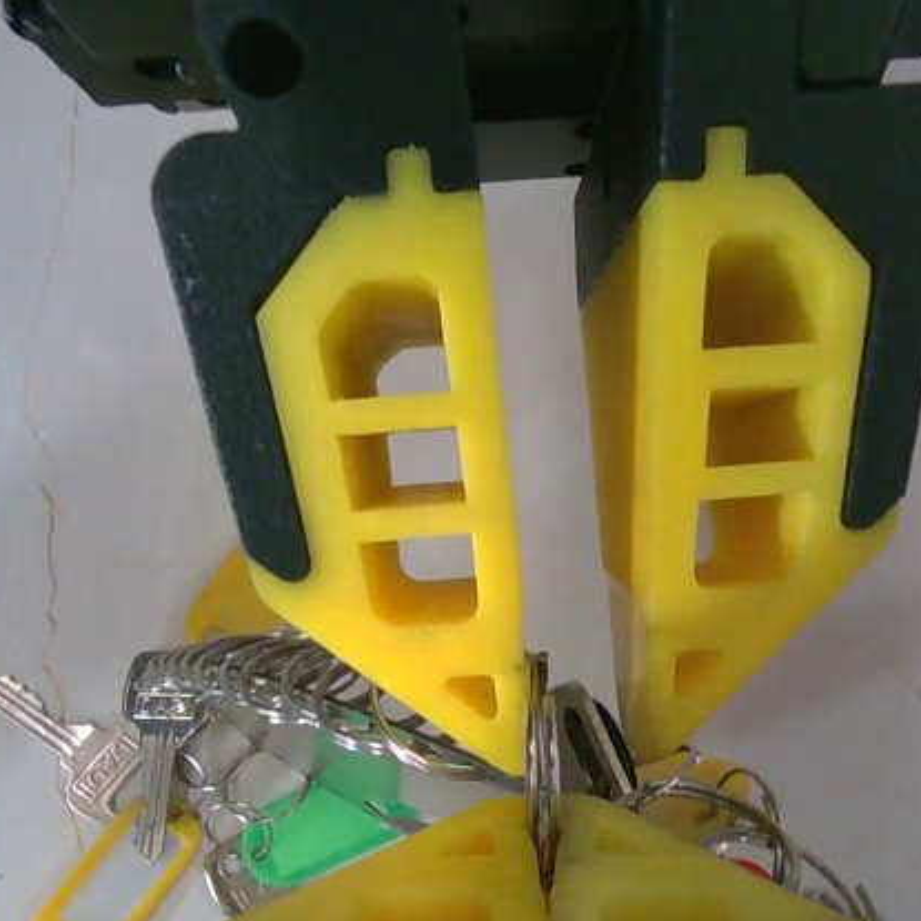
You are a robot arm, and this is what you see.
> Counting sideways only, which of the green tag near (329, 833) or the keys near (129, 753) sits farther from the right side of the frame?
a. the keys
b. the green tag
a. the keys
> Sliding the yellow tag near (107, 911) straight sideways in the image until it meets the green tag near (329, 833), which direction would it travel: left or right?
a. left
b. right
b. right
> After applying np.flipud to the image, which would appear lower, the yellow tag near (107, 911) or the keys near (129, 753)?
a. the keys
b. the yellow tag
a. the keys
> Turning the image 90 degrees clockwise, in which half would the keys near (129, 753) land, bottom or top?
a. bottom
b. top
b. top
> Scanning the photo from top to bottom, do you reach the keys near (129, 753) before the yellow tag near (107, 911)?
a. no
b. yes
b. yes
